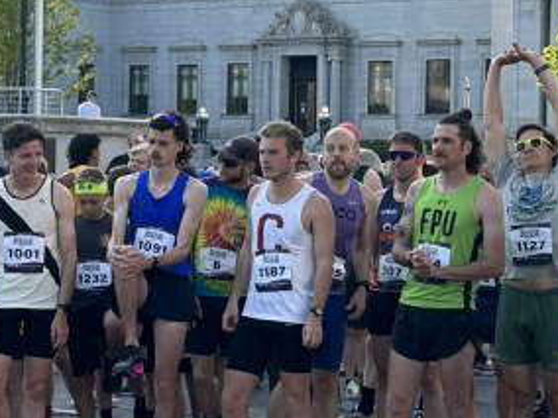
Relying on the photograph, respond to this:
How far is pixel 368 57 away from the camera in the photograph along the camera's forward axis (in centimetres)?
6862

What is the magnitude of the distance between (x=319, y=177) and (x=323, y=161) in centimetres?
15

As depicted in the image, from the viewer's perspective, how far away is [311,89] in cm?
7030

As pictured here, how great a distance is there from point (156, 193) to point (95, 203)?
119 cm

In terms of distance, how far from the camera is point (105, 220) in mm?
9652

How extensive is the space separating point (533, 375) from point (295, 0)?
203 feet

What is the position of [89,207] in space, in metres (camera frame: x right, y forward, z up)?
(-1.26, 9.63, 0.01)

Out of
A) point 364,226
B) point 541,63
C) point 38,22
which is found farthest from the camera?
point 38,22

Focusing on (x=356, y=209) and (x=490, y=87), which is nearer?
(x=490, y=87)

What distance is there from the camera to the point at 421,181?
8.32 meters

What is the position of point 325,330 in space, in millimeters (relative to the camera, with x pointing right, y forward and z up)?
(269, 8380, -708)

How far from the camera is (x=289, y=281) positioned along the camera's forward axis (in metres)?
7.93

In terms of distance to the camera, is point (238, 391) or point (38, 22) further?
point (38, 22)

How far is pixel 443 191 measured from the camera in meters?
7.81

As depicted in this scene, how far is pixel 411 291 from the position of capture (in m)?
7.75

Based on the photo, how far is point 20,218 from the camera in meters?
8.30

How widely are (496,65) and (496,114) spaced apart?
0.31 metres

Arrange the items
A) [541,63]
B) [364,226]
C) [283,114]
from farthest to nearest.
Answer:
[283,114] > [364,226] > [541,63]

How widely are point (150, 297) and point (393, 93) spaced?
5993 cm

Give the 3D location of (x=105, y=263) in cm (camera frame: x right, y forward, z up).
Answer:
(-112, 932, -35)

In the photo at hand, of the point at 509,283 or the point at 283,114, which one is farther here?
the point at 283,114

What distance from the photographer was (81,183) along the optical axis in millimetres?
9498

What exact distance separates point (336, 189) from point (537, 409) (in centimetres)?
300
